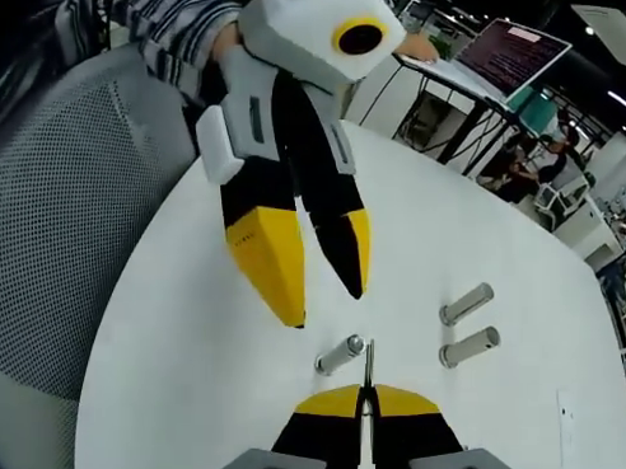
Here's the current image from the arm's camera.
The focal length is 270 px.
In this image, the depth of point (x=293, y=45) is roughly 11 centimeters.
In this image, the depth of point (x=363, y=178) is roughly 37 centimeters.
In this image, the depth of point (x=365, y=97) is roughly 182 centimeters.
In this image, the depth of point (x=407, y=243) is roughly 32 centimeters.
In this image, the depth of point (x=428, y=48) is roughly 39 centimeters.
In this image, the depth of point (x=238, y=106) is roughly 10 centimeters.
